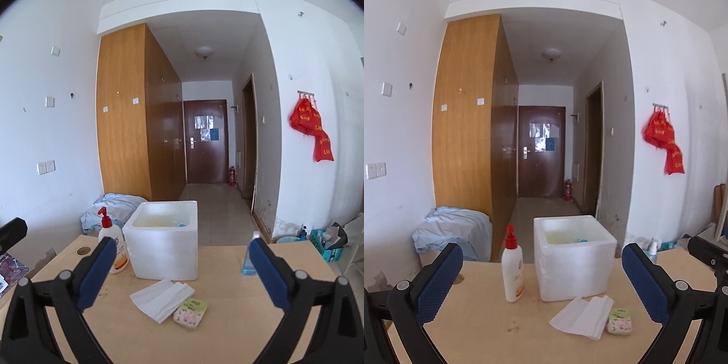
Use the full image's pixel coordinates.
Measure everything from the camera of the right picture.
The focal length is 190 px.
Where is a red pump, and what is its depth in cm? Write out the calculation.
Position in the image: (512, 241)
Edges: (511, 224), (511, 249)
Size in the image = 249 - 224 = 25 px
Actual size ≈ 5.4 cm
Distance = focal length * actual size / size in the image = 190 * 5.4 / 25 = 41.0 cm
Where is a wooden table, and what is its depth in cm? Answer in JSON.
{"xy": [485, 323], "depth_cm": 32.6}
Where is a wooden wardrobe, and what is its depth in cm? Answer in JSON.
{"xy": [470, 110], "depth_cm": 149.3}
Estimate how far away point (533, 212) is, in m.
3.291
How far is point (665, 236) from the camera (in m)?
1.720
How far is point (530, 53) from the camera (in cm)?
229.3
